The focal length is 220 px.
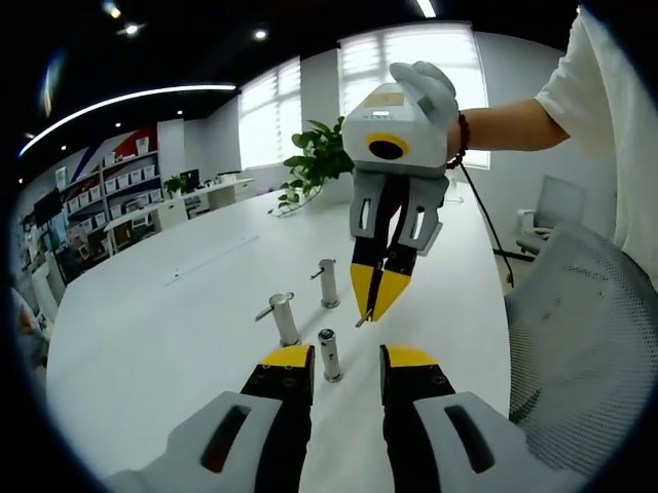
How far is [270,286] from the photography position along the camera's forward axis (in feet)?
1.125

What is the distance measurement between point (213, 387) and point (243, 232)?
0.517 m

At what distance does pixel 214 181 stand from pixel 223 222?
3.293m

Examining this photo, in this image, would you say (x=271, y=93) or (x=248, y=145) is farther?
(x=248, y=145)

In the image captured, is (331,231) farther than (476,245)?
Yes

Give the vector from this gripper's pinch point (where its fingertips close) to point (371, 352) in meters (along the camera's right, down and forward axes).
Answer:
(0.026, 0.052, 0.098)

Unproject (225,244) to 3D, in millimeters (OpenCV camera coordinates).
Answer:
(-320, -14, 525)

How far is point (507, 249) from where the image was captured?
187.8 centimetres

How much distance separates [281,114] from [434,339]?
3772 mm

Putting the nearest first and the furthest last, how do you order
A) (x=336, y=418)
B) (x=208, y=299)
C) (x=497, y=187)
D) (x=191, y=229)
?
(x=336, y=418)
(x=208, y=299)
(x=191, y=229)
(x=497, y=187)

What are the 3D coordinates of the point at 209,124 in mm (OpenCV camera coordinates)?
(-3404, -3170, 4009)

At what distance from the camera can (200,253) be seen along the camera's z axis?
19.05 inches

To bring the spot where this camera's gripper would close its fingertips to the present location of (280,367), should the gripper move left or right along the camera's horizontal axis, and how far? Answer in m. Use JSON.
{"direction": "left", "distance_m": 0.032}

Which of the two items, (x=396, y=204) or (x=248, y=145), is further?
(x=248, y=145)

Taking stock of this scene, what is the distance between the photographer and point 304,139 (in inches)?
30.80

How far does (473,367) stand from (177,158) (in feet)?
18.899

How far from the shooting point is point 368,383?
17.7 cm

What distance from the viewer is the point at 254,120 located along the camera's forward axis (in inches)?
130.49

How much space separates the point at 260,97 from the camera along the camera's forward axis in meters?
3.053

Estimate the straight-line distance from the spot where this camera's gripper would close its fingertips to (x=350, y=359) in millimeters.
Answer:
107

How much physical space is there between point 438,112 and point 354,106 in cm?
273.8

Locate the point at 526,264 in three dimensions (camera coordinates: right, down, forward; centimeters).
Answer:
(190.1, 14.9, 165.7)

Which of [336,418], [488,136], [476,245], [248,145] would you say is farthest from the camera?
[248,145]

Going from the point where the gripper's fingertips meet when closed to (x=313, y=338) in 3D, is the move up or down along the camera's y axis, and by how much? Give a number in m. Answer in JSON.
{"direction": "down", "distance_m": 0.045}

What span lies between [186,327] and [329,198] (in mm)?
710

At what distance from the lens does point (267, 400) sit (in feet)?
0.196

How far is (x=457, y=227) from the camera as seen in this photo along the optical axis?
570mm
